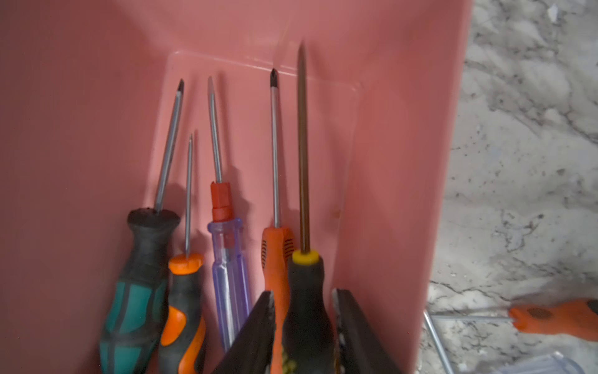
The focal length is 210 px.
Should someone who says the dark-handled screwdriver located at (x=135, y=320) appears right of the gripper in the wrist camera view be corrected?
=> yes
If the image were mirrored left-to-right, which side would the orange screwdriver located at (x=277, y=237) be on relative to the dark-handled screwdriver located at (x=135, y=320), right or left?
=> left
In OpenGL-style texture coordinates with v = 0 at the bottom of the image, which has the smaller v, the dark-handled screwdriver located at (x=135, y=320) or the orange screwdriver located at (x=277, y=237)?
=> the dark-handled screwdriver
